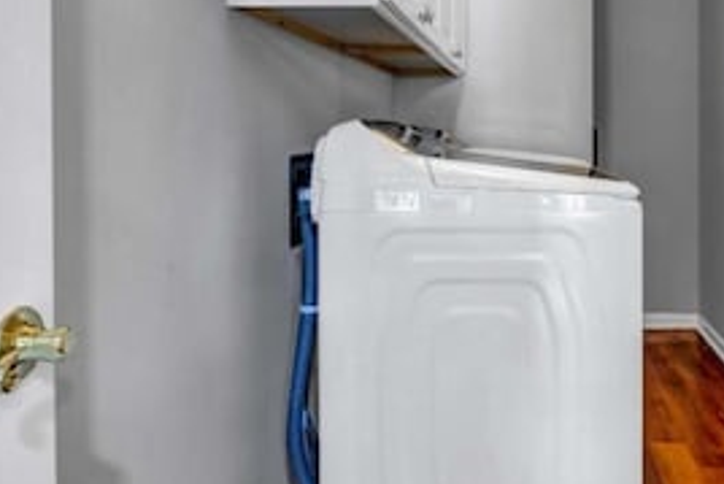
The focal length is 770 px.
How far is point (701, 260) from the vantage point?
4035 millimetres

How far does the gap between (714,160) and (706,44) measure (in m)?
0.66

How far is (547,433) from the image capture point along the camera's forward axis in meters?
1.57

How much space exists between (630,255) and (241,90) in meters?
0.87

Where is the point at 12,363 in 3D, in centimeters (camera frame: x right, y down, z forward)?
(-27, 9, 73)

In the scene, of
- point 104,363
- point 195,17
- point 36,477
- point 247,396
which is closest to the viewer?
point 36,477

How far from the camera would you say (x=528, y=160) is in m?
2.09

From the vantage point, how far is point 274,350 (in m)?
1.93

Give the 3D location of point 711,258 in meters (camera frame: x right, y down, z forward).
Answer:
(1.85, 0.10, 3.82)

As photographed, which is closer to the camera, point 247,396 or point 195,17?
point 195,17

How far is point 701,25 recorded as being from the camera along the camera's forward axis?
390cm

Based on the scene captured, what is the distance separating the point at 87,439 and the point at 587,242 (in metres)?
0.89

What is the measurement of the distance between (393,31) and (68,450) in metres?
1.19

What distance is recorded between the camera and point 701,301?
13.3 feet

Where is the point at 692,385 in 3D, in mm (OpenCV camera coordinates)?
(1456, 637, 3252)

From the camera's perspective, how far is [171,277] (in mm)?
1391

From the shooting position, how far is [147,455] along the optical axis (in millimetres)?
1328

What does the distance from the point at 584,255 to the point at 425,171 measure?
14.3 inches

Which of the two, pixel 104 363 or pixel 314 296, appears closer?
pixel 104 363

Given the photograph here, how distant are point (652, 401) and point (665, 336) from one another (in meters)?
1.06

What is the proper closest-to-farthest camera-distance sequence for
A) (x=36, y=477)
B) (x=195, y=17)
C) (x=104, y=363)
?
(x=36, y=477)
(x=104, y=363)
(x=195, y=17)

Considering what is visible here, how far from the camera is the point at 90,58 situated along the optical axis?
111 centimetres

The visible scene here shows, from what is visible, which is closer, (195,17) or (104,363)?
(104,363)
